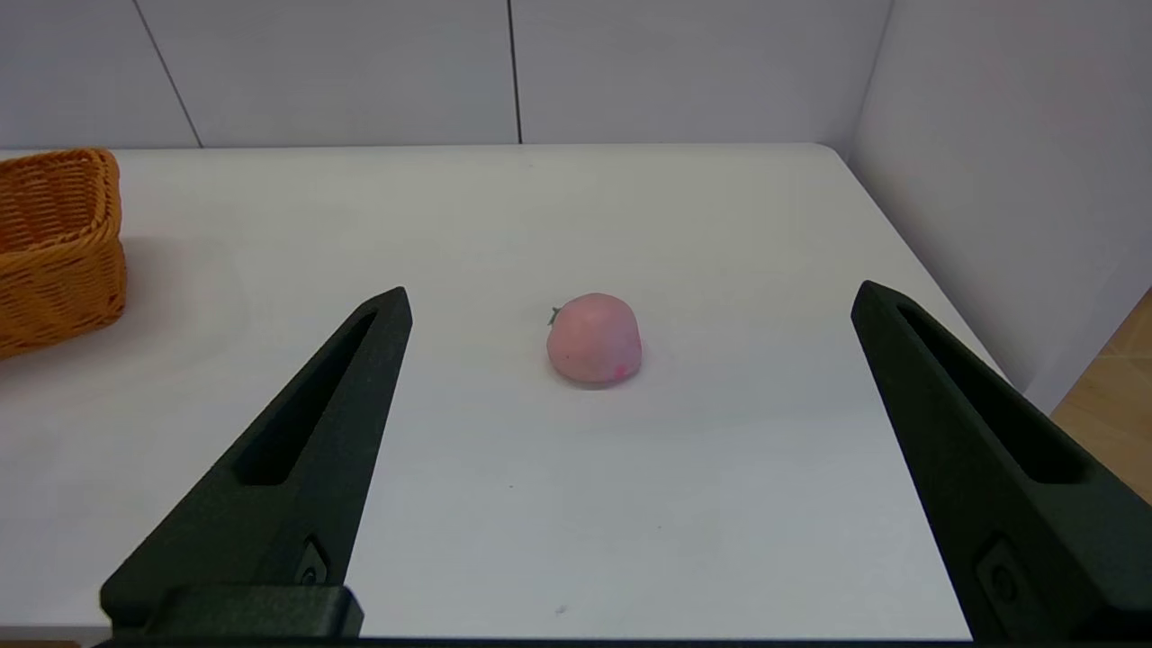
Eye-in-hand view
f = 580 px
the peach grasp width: 2 inches
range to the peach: 13 inches
